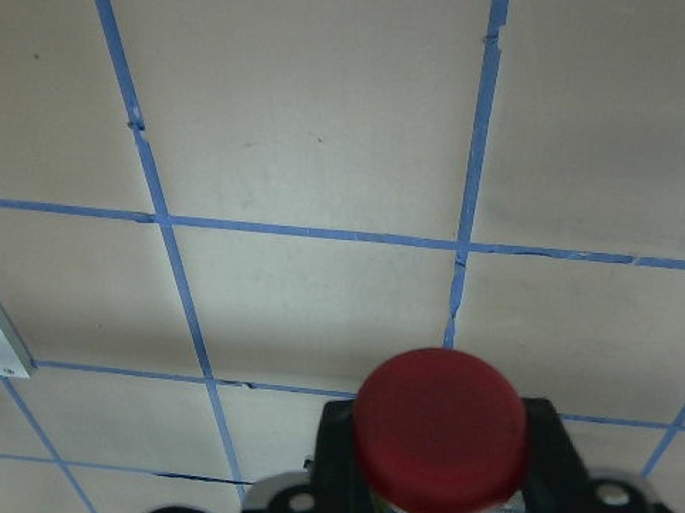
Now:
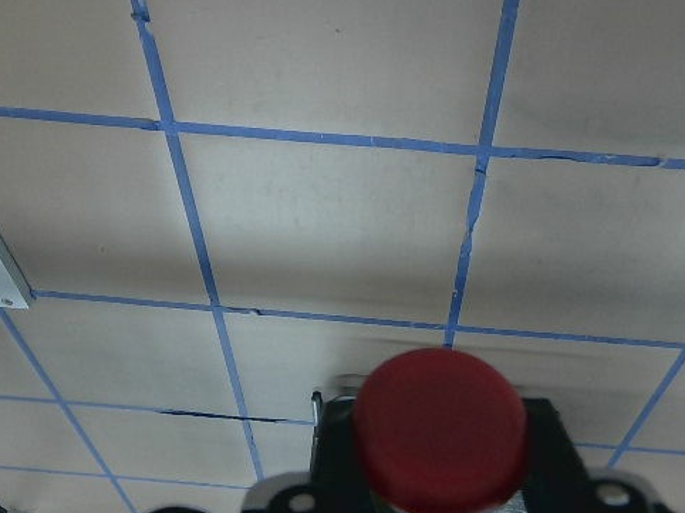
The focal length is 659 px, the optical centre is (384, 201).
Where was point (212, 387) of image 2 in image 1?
[206, 453]
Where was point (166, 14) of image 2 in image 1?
[160, 124]
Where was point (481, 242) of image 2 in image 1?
[464, 327]
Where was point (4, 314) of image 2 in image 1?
[7, 382]
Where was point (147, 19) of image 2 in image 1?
[142, 128]
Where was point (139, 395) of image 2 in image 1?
[136, 458]
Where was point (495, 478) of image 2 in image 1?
on the gripper
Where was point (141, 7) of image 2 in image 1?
[137, 118]
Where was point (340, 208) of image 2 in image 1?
[327, 294]
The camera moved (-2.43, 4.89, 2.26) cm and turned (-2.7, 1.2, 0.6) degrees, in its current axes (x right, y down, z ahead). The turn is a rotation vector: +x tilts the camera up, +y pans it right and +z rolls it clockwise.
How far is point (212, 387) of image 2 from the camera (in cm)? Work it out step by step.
Same point in image 1: (206, 453)
Lens distortion: small
Corrected for the turn = (206, 453) rotated by (2.7, -1.2, -0.6) degrees = (197, 421)
Parallax in y = 421 - 387 = 34 px
Pixels from centre = 421 - 201 = 220 px
Depth = (focal length * move down - pixels from centre * move ahead) / parallax = (659 * 4.89 - 220 * 2.26) / 34 = (3222.51 - 497.2) / 34 = 2725.31 / 34 = 80.2 cm
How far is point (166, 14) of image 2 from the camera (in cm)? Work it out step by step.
Same point in image 1: (160, 124)
Lens distortion: small
Corrected for the turn = (160, 124) rotated by (2.7, -1.2, -0.6) degrees = (142, 94)
Parallax in y = 94 - 14 = 80 px
Pixels from centre = 94 - 201 = -107 px
Depth = (focal length * move down - pixels from centre * move ahead) / parallax = (659 * 4.89 - (-107) * 2.26) / 80 = (3222.51 - (-241.82)) / 80 = 3464.33 / 80 = 43.3 cm
